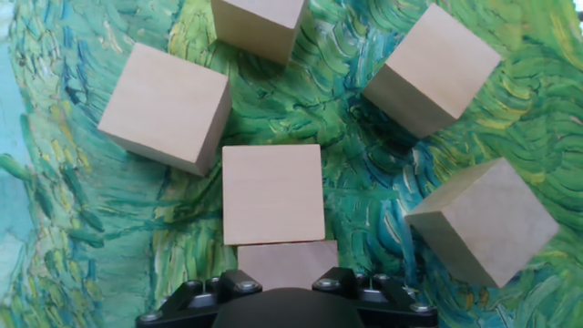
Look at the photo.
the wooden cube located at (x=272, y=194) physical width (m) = 0.059
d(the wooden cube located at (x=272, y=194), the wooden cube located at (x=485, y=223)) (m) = 0.132
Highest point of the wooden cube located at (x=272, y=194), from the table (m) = 0.056
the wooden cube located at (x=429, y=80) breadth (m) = 0.060
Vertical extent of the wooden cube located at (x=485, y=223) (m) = 0.059
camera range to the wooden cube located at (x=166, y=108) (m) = 0.246
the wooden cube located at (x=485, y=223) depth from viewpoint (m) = 0.255
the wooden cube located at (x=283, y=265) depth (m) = 0.240
